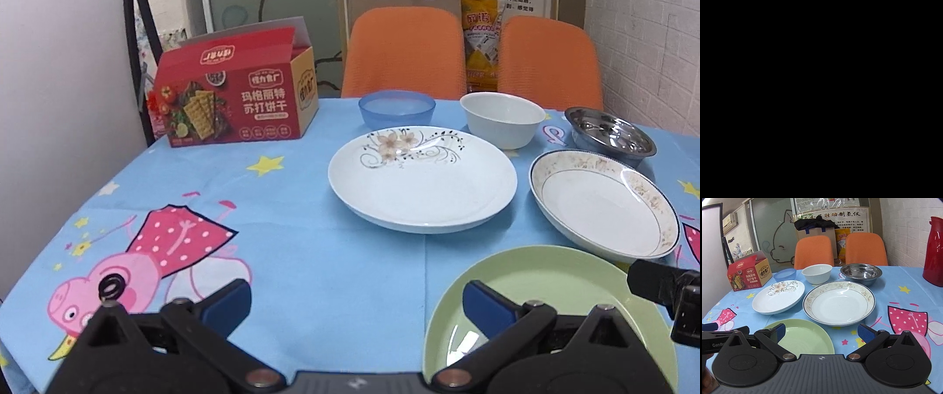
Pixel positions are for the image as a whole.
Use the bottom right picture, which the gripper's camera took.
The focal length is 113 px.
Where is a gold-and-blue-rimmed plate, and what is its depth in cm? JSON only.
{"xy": [839, 303], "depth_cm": 30.1}
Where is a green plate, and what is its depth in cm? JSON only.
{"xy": [806, 338], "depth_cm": 21.8}
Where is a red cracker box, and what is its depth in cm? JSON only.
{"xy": [748, 273], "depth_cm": 43.7}
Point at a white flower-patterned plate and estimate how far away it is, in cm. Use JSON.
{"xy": [779, 297], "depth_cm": 36.9}
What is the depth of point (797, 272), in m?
0.550
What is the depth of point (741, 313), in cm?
31.6
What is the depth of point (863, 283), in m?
0.332
